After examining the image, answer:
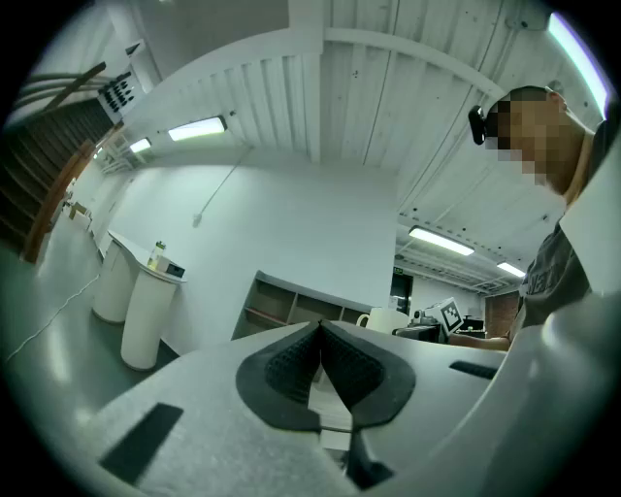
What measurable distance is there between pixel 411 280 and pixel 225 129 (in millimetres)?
4940

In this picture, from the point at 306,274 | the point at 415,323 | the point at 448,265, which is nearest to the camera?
the point at 415,323

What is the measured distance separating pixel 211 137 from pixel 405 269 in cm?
475.8

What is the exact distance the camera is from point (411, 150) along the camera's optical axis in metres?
1.219

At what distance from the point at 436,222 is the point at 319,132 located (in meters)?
2.021

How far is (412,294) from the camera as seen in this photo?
3.454 m

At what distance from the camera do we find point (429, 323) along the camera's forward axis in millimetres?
247

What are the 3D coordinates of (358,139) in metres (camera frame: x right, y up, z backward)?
(0.482, 1.180, -1.335)

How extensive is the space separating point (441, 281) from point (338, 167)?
4.510 meters

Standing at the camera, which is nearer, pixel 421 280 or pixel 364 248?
pixel 364 248

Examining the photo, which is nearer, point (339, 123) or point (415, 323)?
point (415, 323)

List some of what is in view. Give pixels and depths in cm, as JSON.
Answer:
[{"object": "cream cup", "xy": [386, 321], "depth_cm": 25.5}]

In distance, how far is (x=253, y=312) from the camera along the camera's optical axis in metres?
0.868

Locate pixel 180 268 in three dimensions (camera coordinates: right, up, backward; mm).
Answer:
(-993, -150, -872)

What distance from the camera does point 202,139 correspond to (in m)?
1.700

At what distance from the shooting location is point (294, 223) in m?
1.269

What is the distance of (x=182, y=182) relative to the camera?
5.197 ft

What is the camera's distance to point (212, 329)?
0.934 metres
